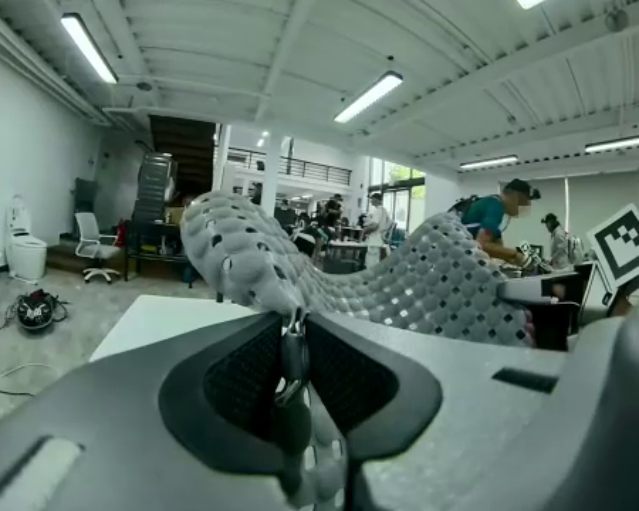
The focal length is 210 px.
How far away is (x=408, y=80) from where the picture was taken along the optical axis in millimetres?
1916

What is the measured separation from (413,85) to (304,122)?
6.698ft

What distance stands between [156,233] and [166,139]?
217.5cm

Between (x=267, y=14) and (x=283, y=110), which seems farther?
(x=283, y=110)

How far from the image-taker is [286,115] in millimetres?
3124

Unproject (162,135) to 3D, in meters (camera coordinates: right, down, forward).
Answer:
(-2.979, -2.176, 2.996)

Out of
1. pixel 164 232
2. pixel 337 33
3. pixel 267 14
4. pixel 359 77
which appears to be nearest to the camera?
pixel 267 14

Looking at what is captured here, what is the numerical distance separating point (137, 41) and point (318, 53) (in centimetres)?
206.8

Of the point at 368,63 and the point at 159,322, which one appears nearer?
the point at 159,322

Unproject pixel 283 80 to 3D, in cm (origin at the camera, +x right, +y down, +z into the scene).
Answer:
(-42.4, -220.5, 211.2)

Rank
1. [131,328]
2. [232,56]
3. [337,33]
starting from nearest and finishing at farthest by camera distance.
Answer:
[131,328], [337,33], [232,56]

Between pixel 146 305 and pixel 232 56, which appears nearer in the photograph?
pixel 146 305

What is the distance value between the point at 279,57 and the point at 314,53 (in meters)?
0.41

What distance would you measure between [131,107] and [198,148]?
150.3cm

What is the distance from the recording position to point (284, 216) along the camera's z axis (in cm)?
375.4

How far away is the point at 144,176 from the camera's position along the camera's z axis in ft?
8.76

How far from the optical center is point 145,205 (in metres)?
2.78

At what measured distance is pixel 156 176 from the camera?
2.77m

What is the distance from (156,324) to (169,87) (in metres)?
3.33

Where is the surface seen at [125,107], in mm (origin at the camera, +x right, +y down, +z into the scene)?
(-3269, -2360, 2181)

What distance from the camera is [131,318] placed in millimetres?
829

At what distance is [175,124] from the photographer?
9.546 feet

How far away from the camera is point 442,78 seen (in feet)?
5.85
